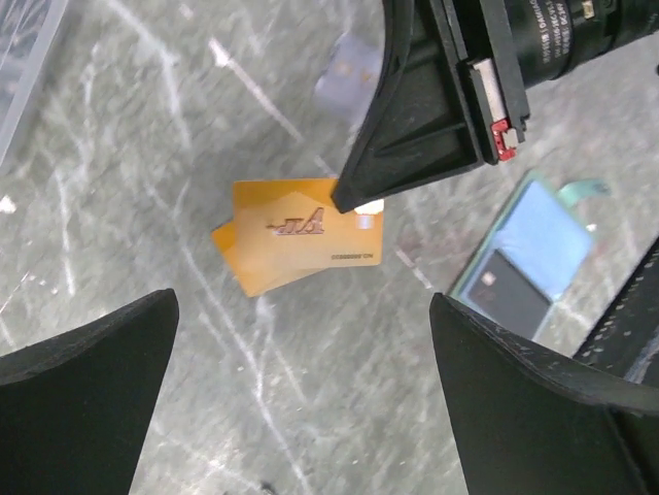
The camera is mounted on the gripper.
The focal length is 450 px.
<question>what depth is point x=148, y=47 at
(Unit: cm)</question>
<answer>Approximately 30.9 centimeters</answer>
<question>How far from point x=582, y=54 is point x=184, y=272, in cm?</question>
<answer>Approximately 27.2 centimeters</answer>
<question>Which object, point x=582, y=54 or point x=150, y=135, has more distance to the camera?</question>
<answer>Point x=150, y=135</answer>
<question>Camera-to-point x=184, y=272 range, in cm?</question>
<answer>Approximately 31.7 centimeters</answer>
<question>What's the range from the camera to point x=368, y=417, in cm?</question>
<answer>Approximately 36.6 centimeters</answer>
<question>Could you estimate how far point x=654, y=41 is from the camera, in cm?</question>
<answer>Approximately 48.6 centimeters</answer>
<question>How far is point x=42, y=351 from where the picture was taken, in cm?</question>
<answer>Approximately 8.9 centimeters</answer>
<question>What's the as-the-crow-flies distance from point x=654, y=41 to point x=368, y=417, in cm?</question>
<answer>Approximately 49.9 centimeters</answer>
